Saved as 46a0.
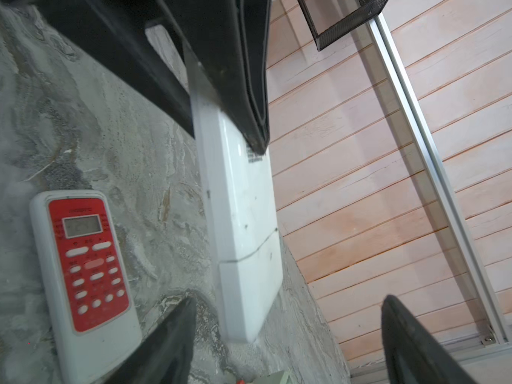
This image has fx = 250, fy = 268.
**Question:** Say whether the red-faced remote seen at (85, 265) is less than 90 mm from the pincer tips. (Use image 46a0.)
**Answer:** No

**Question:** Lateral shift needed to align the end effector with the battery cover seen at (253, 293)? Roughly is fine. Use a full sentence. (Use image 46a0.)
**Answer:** The lateral offset of the battery cover seen at (253, 293) from the gripper fingertips is 14 mm to the left.

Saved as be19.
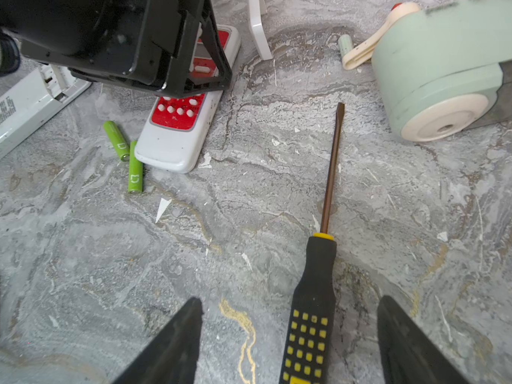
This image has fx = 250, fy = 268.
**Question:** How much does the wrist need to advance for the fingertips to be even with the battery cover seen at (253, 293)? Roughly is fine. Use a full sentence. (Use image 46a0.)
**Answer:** Along the gripper's pointing direction, the battery cover seen at (253, 293) lies ahead of the fingertips by 13 mm.

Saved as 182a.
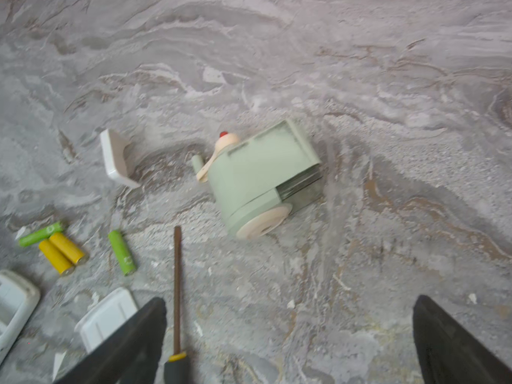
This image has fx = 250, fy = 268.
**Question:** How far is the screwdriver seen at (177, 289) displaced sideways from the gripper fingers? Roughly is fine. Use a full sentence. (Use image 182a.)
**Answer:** The side offset from the fingertips to the screwdriver seen at (177, 289) works out to 95 mm to the left.

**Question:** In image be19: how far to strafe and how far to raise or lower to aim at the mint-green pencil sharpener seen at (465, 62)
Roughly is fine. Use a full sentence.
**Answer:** Getting the TCP in line with the mint-green pencil sharpener seen at (465, 62) takes 95 mm to the right and 74 mm up.

